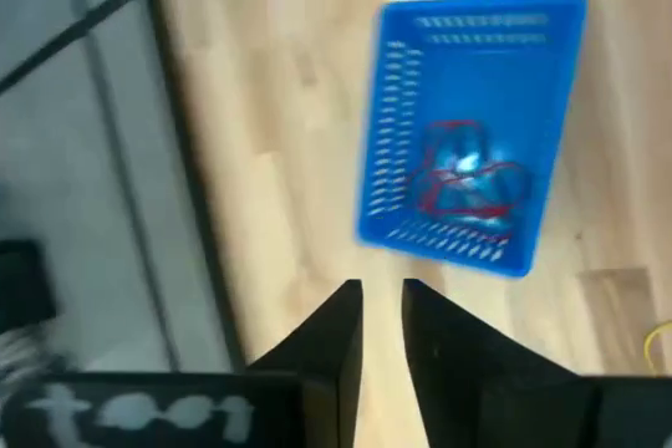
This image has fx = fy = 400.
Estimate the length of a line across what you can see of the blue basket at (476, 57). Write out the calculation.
Actual size: about 11.3 cm
Edge pixels: (371, 106), (558, 140)
Size in pixels = sqrt((558 - 371)^2 + (140 - 106)^2) = 190 px
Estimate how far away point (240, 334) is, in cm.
43.2
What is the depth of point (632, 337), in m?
0.260
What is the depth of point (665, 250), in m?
0.245
